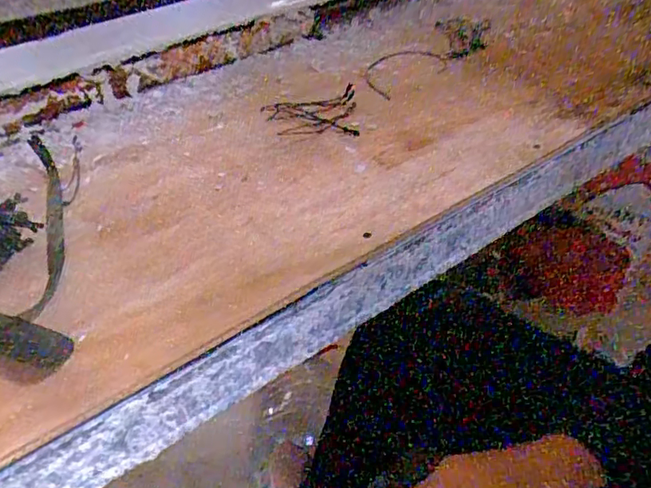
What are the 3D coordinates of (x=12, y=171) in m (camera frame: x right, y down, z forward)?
(-0.343, -0.079, 0.562)

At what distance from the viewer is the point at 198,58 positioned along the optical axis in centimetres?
72.5

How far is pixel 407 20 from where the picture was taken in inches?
35.10

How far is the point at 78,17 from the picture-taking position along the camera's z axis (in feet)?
4.51

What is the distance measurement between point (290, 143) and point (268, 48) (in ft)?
0.91

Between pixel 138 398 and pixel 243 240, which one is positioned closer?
pixel 138 398

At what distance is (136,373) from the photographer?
36.2cm

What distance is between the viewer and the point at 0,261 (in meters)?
0.44

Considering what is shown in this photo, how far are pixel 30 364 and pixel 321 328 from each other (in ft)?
0.74

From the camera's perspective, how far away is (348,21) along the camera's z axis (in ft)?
2.70

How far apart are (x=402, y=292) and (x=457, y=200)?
4.11 inches

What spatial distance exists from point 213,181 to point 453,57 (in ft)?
1.40

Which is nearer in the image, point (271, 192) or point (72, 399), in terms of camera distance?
point (72, 399)

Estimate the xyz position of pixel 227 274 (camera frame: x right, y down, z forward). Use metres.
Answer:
(-0.082, 0.026, 0.428)

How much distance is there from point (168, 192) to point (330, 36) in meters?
0.43

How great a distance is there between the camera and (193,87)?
0.71 metres

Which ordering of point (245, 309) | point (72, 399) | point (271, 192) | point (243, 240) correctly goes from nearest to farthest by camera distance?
point (72, 399), point (245, 309), point (243, 240), point (271, 192)

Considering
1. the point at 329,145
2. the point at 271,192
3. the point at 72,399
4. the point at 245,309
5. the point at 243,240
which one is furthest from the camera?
the point at 329,145

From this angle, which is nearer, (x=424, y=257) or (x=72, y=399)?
(x=72, y=399)

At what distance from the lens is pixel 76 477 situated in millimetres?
365

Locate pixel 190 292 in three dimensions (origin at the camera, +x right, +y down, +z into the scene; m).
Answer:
(-0.110, 0.039, 0.417)

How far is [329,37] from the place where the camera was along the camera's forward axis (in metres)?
0.81

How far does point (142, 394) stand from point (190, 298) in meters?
0.08
